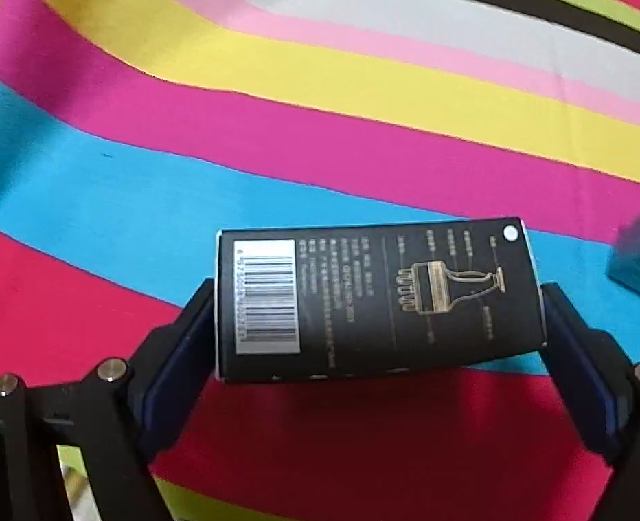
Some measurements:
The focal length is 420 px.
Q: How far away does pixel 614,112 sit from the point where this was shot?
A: 19.2 cm.
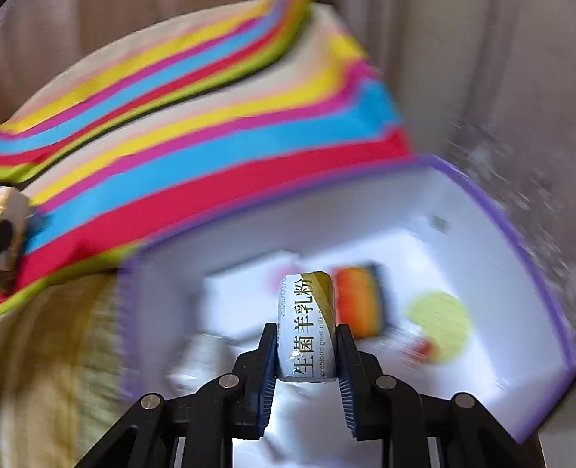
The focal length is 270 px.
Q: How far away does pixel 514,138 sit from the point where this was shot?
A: 53.3 cm.
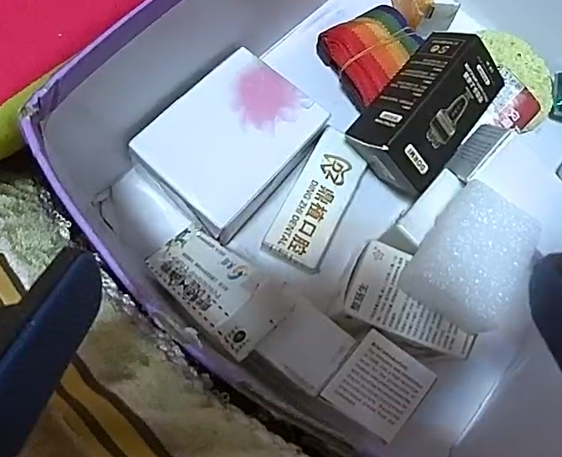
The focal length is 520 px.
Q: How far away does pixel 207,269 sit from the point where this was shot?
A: 22.1 cm.
